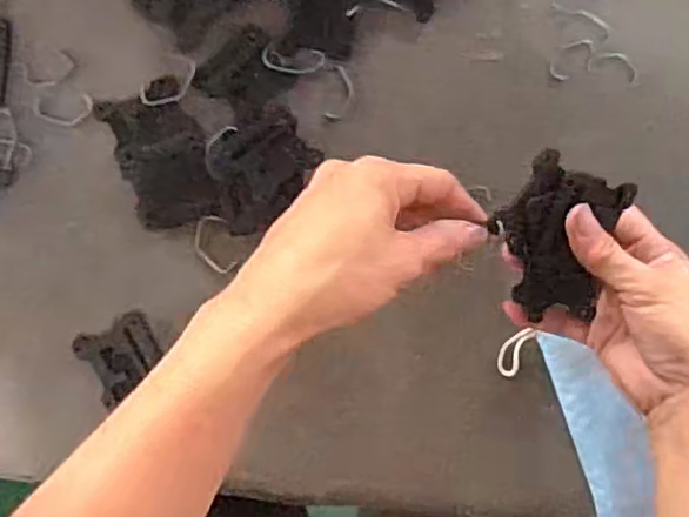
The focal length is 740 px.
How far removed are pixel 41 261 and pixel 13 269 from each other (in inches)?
0.69

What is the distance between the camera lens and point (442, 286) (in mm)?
506

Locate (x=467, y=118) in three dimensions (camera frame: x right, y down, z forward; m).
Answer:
(0.081, -0.092, 0.471)

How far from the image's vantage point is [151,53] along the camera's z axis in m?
0.477

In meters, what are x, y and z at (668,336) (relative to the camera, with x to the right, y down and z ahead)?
(0.150, 0.036, 0.321)

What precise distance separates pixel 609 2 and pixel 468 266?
7.77 inches

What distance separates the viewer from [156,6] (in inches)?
18.41

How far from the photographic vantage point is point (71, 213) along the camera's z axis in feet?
1.619

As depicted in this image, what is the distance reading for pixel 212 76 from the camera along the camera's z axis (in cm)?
47.5

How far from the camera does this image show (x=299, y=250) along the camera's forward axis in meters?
0.308

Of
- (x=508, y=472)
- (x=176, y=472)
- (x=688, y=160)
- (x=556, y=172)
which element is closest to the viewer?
(x=176, y=472)

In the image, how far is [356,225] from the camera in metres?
0.312

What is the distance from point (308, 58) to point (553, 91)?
0.509ft

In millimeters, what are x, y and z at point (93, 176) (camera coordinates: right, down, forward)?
(-143, -51, 488)

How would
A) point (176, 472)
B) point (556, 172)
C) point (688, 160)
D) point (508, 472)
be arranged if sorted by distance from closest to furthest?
point (176, 472)
point (556, 172)
point (688, 160)
point (508, 472)

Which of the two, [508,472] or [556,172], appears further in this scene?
[508,472]

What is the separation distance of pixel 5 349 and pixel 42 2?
0.686ft

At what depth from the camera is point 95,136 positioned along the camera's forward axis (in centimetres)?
48.3

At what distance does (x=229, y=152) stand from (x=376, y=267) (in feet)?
0.650

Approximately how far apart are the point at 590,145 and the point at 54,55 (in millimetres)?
332

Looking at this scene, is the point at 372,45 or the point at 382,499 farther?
the point at 382,499

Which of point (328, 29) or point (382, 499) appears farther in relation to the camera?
point (382, 499)

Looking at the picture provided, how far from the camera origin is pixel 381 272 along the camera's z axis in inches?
12.38
